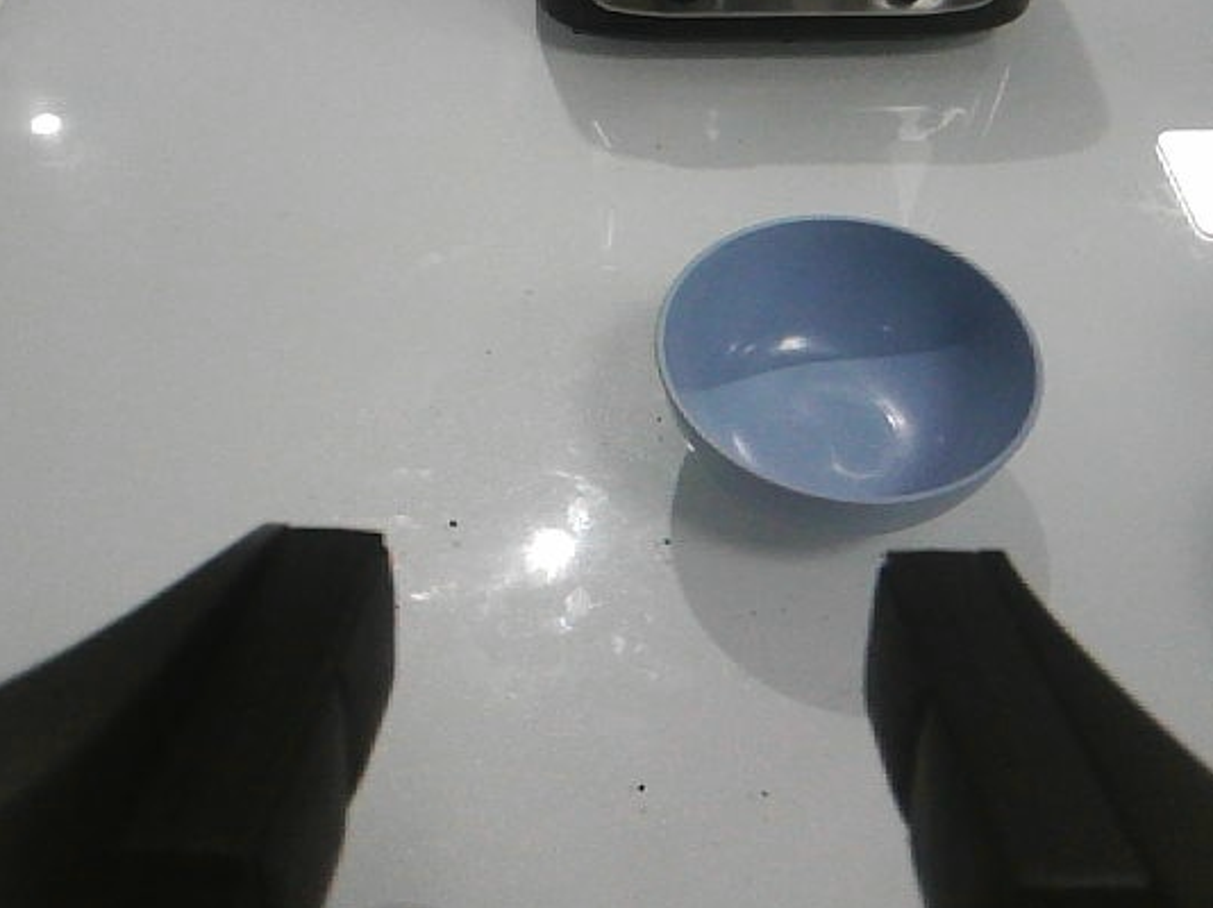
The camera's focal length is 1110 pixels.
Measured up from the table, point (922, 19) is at 2.4 centimetres.
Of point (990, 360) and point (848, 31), point (848, 31) is lower.
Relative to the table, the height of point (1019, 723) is 26.5 centimetres.
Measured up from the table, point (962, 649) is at 26.0 centimetres.
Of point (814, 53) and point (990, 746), point (990, 746) is higher.
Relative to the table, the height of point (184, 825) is 27.0 centimetres.
